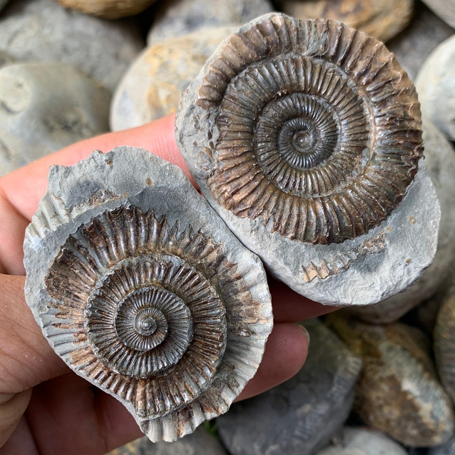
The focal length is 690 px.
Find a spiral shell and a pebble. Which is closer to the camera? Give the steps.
Spiral shell: pixel (148, 293), depth ≈ 14.4 cm
Pebble: pixel (161, 77), depth ≈ 20.7 cm
Depths: 14.4 < 20.7
Closer: spiral shell
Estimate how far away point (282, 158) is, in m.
0.156
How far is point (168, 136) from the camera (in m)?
0.183
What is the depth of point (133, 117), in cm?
21.3
